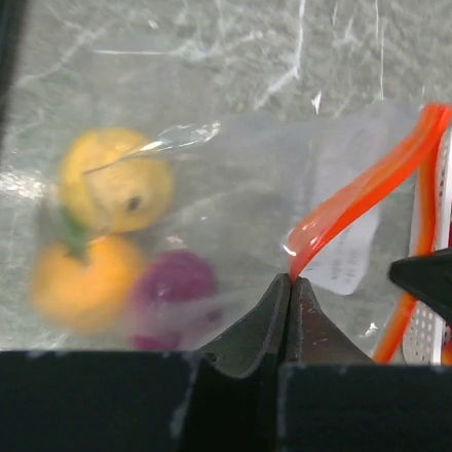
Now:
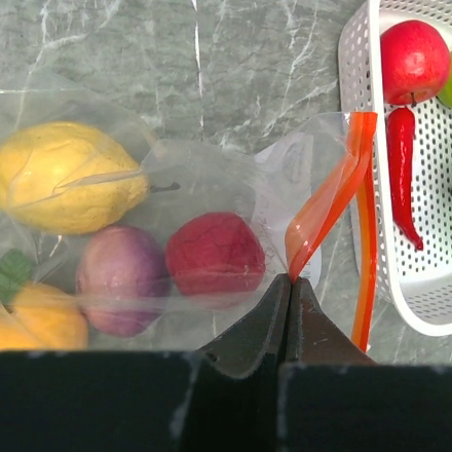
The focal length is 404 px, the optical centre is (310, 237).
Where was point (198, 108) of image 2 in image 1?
[302, 183]
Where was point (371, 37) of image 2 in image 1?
[449, 154]
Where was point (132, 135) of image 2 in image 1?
[249, 193]
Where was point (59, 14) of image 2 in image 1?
[224, 102]
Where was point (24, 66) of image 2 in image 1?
[191, 131]
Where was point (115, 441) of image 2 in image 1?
on the gripper
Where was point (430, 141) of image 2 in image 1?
out of view
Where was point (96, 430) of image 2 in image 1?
on the gripper
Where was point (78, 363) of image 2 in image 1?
on the gripper
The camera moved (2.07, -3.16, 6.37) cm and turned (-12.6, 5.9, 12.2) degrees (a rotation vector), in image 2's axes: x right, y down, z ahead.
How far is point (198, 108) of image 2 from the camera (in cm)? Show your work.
Same point in image 1: (302, 183)
Lens distortion: small
Corrected for the turn = (302, 183) rotated by (12.6, -5.9, -12.2) degrees = (237, 96)
Disparity in x = 237 - 198 = 39 px
Pixels from centre = 237 - 310 = -73 px
Depth = (focal length * move right - pixels from centre * move ahead) / disparity = (404 * 2.07 - (-73) * 6.37) / 39 = (836.28 - (-465.01)) / 39 = 1301.29 / 39 = 33.4 cm
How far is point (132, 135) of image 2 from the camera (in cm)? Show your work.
Same point in image 1: (249, 193)
Lens distortion: small
Corrected for the turn = (249, 193) rotated by (12.6, -5.9, -12.2) degrees = (183, 118)
Disparity in x = 183 - 132 = 51 px
Pixels from centre = 183 - 310 = -127 px
Depth = (focal length * move right - pixels from centre * move ahead) / disparity = (404 * 2.07 - (-127) * 6.37) / 51 = (836.28 - (-808.99)) / 51 = 1645.27 / 51 = 32.3 cm
